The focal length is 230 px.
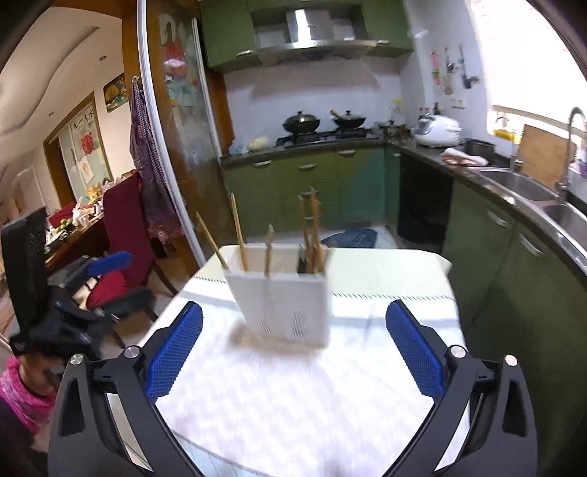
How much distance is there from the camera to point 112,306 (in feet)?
0.40

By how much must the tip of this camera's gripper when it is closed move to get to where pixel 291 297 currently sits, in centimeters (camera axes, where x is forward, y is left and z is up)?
(14.5, 0.1, -3.1)

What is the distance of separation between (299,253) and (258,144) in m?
1.72

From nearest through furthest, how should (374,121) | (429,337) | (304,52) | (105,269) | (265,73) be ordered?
(429,337) → (105,269) → (304,52) → (265,73) → (374,121)

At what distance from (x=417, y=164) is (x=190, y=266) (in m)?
1.64

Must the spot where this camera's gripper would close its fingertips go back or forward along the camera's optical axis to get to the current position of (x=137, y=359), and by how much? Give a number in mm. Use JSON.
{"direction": "back", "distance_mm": 69}

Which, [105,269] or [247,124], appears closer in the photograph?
[105,269]

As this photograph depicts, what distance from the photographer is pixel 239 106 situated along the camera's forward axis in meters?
1.87

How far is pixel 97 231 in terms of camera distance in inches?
55.62

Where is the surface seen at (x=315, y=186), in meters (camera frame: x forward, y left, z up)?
(1.754, -0.191, 0.440)

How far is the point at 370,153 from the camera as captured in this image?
1.58 metres

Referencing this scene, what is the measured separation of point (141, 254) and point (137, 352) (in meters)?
1.39

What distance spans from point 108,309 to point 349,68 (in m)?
2.40

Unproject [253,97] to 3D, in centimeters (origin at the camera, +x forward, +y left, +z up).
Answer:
(182.6, 36.7, 138.9)

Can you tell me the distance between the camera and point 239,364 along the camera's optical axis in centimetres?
32.7

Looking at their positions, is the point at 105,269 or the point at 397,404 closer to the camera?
the point at 105,269

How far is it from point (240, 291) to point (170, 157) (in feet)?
3.62

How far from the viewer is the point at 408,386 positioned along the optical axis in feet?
0.79

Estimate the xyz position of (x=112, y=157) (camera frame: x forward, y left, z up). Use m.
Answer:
(2.067, 2.301, 1.094)

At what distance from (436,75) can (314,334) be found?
6.756ft

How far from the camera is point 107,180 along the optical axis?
7.253ft

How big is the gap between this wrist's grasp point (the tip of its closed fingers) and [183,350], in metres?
0.07

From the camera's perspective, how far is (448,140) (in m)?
1.06

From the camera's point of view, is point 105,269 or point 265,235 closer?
point 105,269

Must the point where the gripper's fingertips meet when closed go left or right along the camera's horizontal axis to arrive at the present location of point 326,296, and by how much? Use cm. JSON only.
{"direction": "right", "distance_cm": 4.1}

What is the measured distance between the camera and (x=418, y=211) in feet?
4.01

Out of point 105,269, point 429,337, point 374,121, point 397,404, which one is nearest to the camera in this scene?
point 429,337
